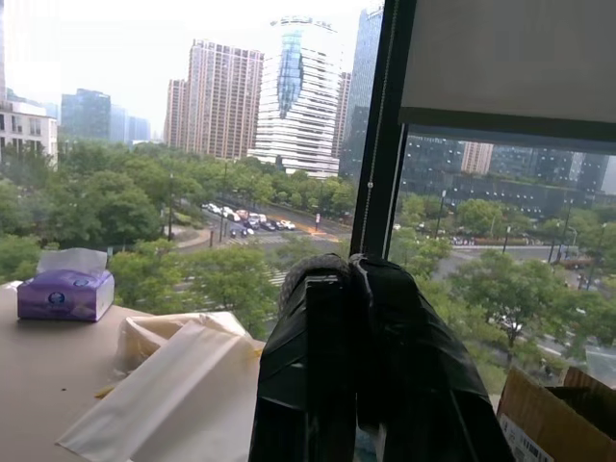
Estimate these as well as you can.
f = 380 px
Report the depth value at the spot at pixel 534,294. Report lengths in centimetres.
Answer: approximately 68 centimetres
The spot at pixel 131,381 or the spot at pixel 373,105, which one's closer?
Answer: the spot at pixel 131,381
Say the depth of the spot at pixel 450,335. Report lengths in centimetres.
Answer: approximately 7 centimetres
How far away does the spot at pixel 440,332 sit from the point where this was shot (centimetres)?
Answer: approximately 6 centimetres
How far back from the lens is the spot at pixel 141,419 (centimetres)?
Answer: approximately 39 centimetres
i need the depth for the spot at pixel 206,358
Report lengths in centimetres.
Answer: approximately 46 centimetres
